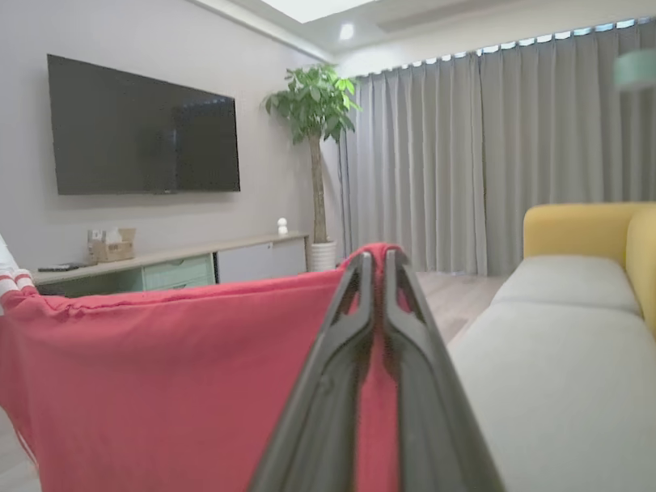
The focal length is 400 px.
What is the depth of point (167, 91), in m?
2.55
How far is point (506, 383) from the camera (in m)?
0.89
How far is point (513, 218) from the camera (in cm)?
362.7
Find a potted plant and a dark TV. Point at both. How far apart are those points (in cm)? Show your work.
Potted plant: at (315, 104), depth ≈ 347.0 cm
Dark TV: at (143, 130), depth ≈ 241.9 cm
Offset across the image ≈ 102.6 cm
Depth offset = 347.0 - 241.9 = 105.1 cm
Total distance = √(offset across the image² + depth offset²) = √(102.6² + 105.1²) = 146.9 cm
